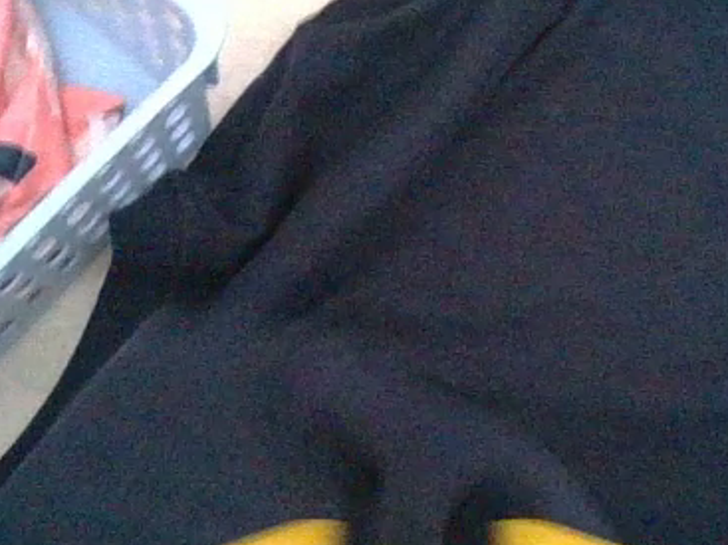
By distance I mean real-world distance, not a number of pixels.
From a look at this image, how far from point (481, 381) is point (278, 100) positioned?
130 mm

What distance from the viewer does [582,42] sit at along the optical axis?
1.056 feet

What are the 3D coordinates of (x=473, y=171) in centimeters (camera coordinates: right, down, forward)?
(4.3, -4.0, 30.7)

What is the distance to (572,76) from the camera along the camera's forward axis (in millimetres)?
319

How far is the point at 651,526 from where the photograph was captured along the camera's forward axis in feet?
0.962

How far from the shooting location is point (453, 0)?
29.1cm

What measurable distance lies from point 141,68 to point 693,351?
0.798ft

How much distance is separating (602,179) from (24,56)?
226 millimetres

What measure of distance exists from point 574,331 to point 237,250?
133 millimetres

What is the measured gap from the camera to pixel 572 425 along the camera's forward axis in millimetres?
295

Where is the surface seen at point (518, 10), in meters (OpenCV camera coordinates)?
(0.059, -0.100, 0.295)

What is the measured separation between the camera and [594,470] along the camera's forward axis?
294 millimetres

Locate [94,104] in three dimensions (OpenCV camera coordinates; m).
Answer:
(-0.101, -0.063, 0.297)

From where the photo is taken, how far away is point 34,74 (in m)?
0.288

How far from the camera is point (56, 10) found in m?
0.305

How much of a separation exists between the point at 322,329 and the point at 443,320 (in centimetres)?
4.7

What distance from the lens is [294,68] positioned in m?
0.286

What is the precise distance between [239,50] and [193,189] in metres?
0.071
